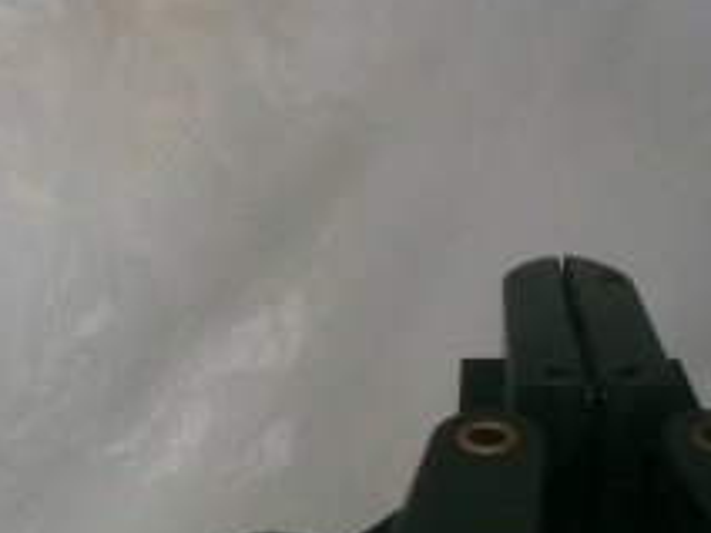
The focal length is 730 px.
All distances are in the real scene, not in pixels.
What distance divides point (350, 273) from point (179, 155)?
6.3 centimetres

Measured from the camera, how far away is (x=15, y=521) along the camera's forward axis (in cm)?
17.1

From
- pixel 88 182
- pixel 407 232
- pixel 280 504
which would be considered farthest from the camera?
pixel 88 182

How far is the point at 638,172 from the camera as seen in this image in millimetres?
183

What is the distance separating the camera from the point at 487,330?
0.558 feet

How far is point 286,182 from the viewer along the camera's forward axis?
20.1cm

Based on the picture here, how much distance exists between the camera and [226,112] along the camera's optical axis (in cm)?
21.7

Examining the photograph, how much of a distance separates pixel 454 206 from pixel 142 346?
0.083 meters

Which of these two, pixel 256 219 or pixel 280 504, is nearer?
pixel 280 504

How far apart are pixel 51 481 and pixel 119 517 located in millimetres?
19

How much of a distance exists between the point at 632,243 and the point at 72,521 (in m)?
0.143

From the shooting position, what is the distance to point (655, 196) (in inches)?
7.05

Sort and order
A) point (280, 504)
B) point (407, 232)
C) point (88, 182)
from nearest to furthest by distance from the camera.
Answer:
point (280, 504) < point (407, 232) < point (88, 182)

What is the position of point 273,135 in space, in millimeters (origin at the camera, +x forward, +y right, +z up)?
(210, -22, 36)

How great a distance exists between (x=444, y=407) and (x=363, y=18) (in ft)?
0.414

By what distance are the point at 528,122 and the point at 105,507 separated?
0.459 feet

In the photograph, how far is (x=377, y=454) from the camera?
0.529 feet

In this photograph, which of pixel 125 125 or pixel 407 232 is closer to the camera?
pixel 407 232

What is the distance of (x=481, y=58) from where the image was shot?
0.693 feet

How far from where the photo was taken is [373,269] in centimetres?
18.4

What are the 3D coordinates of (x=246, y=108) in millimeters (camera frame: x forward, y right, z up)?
(216, -30, 45)

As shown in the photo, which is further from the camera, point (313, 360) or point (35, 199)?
point (35, 199)

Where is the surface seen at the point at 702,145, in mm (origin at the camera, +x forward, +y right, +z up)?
(184, 93, 33)
